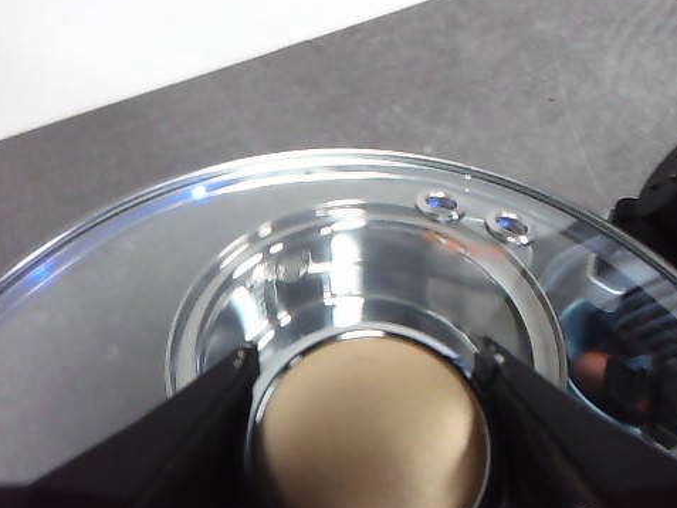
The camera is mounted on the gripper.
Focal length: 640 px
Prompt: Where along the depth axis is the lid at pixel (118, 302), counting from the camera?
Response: 18.1 centimetres.

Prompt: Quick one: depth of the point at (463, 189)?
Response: 19.6 centimetres.

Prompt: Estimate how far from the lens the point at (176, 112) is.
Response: 79.2 centimetres.

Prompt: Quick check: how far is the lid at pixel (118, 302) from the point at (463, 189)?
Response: 10.5 centimetres.

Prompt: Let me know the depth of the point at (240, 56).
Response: 86.2 centimetres.

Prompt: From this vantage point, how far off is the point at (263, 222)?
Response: 19.2 centimetres.

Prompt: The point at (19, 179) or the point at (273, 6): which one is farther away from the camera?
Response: The point at (273, 6).

